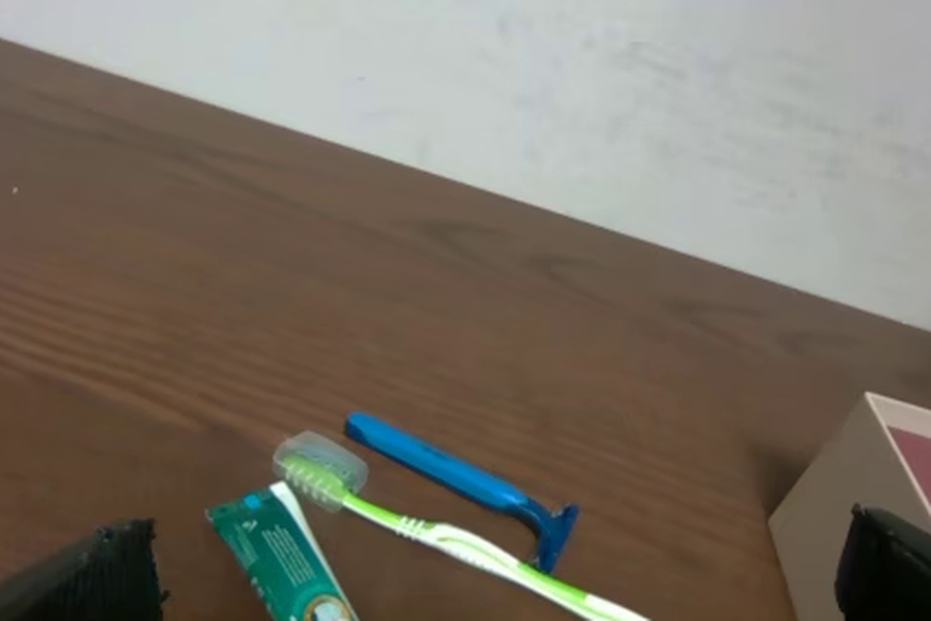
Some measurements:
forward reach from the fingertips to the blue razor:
17.9 centimeters
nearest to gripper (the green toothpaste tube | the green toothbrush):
the green toothpaste tube
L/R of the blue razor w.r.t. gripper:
left
